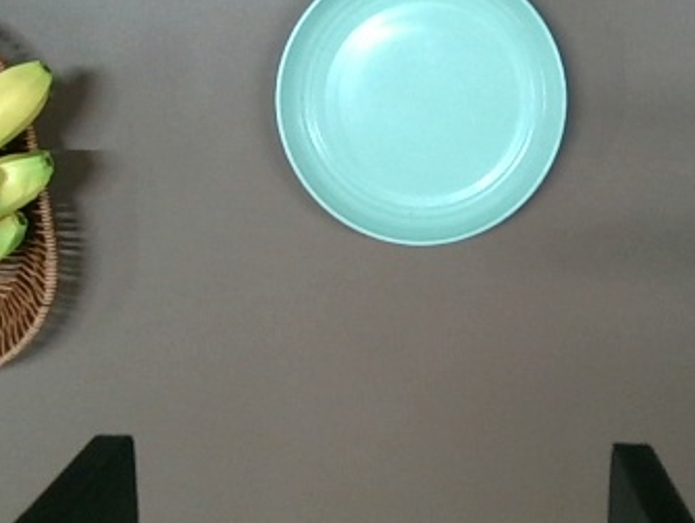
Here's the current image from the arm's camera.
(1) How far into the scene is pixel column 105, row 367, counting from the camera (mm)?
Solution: 654
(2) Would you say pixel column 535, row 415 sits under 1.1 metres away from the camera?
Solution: yes
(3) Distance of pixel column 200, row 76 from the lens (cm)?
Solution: 57.9
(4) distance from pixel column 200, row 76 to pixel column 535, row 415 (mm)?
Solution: 358
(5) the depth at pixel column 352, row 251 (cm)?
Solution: 60.4
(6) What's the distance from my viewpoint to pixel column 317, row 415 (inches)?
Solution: 25.5
